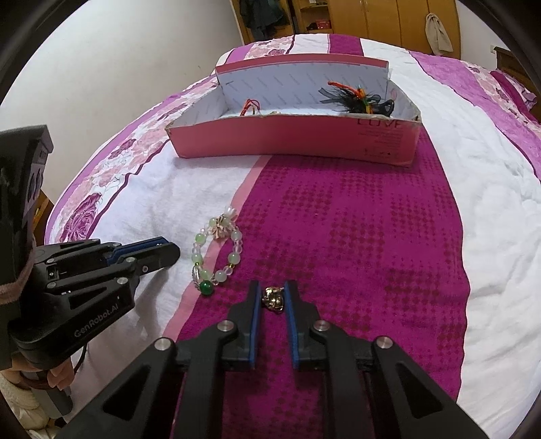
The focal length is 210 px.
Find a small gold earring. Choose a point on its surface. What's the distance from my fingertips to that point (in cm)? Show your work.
Where the fingertips would meet: pixel (272, 291), depth ≈ 12.9 cm
Small gold earring: pixel (274, 298), depth ≈ 11.3 cm
Ahead = object depth − fingertip depth = 11.3 − 12.9 = -1.6 cm
Right of the fingertips ≈ 0.1 cm
Down from the fingertips ≈ 0.0 cm
Distance = √(ahead² + right² + down²) = √((-1.6)² + 0.1² + 0.0²) = 1.6 cm
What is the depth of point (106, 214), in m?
0.208
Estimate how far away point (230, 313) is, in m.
0.087
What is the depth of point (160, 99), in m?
1.402
